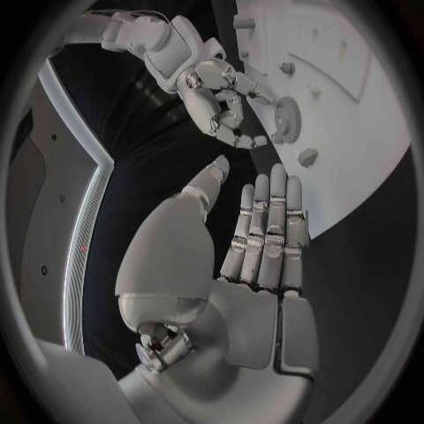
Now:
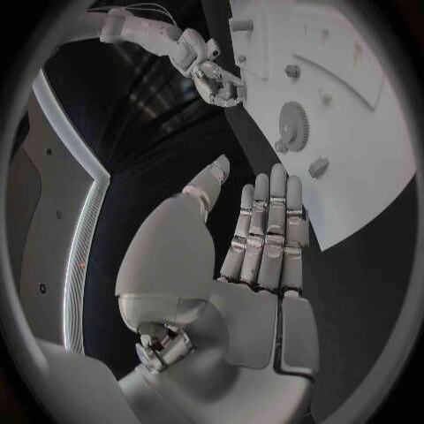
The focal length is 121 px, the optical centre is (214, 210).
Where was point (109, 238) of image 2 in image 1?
[111, 223]
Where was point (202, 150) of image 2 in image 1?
[206, 140]
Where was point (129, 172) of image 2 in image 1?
[133, 159]
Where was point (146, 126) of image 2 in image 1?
[151, 114]
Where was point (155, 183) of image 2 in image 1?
[158, 170]
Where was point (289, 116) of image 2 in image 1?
[283, 109]
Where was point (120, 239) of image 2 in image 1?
[122, 224]
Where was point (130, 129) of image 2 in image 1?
[135, 116]
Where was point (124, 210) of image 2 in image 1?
[127, 196]
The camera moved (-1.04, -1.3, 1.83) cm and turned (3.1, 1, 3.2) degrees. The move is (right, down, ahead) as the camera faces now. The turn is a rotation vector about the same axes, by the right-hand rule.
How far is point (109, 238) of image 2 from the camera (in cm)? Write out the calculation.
Match in image 1: (111, 223)
Lens distortion: too large to triangulate
Depth by eye ≈ 88.6 cm
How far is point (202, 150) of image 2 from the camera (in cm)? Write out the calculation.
Match in image 1: (206, 140)
Lens distortion: too large to triangulate
Depth by eye ≈ 110.7 cm
